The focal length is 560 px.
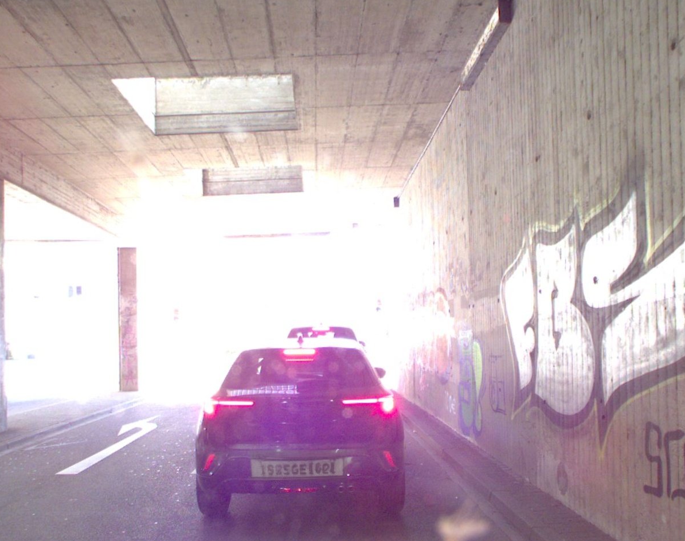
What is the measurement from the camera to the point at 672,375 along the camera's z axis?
325cm

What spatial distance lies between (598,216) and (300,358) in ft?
8.47

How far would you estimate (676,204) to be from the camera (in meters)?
3.29

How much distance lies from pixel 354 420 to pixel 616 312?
204 centimetres

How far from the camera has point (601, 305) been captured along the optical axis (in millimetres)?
4078

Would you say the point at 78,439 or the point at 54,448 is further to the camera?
the point at 78,439

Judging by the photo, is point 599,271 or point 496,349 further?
point 496,349

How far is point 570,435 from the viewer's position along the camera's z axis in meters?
4.50

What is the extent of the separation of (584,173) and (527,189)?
1.13 m

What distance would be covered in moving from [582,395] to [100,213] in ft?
38.8

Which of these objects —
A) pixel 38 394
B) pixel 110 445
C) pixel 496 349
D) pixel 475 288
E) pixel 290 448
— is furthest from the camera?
pixel 38 394

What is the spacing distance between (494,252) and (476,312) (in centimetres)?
103

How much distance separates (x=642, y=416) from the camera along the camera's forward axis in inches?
138

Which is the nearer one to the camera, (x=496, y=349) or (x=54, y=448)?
(x=496, y=349)

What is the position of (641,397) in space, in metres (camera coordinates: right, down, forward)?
(1.90, 0.81, 3.55)

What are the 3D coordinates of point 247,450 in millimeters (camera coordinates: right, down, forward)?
(-765, 1429, 4288)

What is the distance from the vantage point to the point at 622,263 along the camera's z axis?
384 cm

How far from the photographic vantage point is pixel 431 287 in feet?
33.1

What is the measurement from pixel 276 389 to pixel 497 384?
312 centimetres

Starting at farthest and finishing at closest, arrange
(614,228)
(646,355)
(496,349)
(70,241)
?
(70,241), (496,349), (614,228), (646,355)

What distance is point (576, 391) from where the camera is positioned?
14.5ft

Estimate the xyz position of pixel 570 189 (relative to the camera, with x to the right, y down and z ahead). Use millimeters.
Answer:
(1829, -616, 4669)

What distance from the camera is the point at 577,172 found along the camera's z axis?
4530 mm
